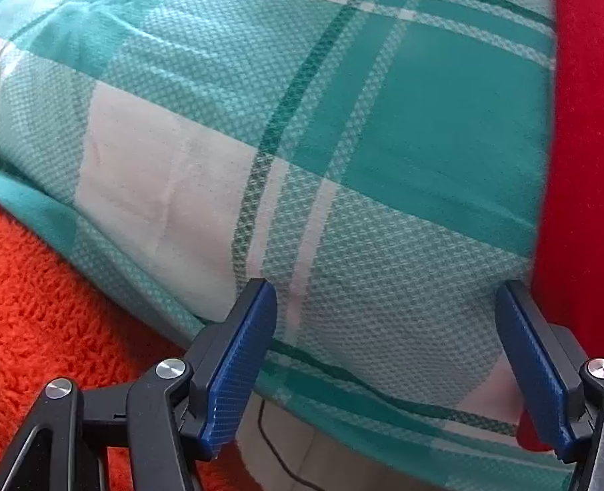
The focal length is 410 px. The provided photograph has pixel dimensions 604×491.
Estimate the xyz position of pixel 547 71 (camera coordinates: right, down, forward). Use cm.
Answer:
(8.4, -5.9, 11.4)

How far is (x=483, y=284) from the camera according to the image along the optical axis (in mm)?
112

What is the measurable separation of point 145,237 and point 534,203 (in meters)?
0.130

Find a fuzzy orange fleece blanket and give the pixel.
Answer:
(8,339)

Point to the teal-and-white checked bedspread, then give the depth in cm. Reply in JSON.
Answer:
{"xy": [268, 86], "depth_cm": 12.7}

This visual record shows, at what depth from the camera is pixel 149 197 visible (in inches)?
5.36

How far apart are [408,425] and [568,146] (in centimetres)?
10.8

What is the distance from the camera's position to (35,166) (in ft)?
0.487

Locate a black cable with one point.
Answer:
[308,479]

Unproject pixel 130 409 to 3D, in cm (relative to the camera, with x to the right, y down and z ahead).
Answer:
(-3.5, 3.3, 7.2)

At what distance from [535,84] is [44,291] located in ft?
0.633

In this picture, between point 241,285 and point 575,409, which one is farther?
point 241,285

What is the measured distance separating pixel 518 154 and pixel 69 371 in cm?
16.8

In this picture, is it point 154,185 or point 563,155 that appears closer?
point 563,155

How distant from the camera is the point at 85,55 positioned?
0.467 feet

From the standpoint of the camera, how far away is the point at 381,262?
11.8cm

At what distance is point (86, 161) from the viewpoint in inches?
5.54

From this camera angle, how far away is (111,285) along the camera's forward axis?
0.474ft

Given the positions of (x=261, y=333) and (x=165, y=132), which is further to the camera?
(x=165, y=132)

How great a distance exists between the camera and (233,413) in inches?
3.40
